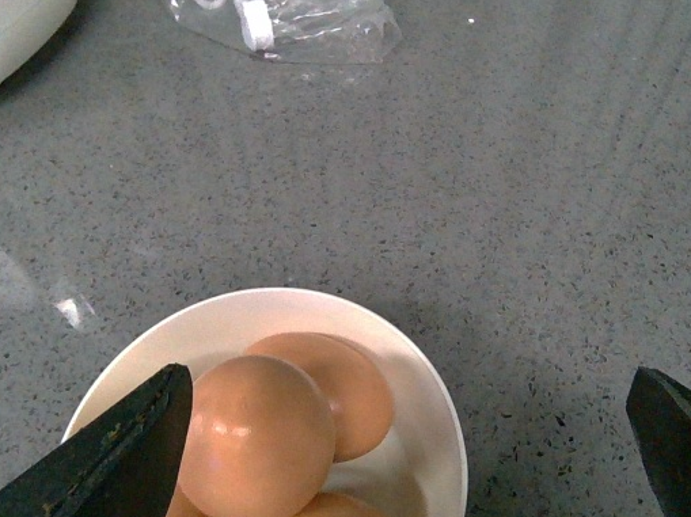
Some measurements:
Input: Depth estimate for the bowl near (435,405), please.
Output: 17 centimetres
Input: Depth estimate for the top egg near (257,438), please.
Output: 13 centimetres
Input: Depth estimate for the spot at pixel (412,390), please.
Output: 17 centimetres
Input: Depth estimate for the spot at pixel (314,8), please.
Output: 36 centimetres
